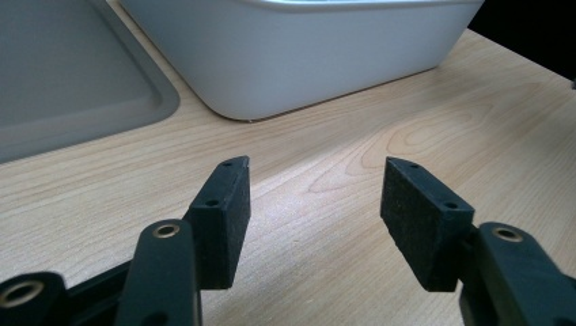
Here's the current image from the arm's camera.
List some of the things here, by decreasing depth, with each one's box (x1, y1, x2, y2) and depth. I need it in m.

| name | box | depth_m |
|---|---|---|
| gray tray | [0, 0, 179, 163] | 0.188 |
| white plastic bin | [121, 0, 482, 120] | 0.160 |

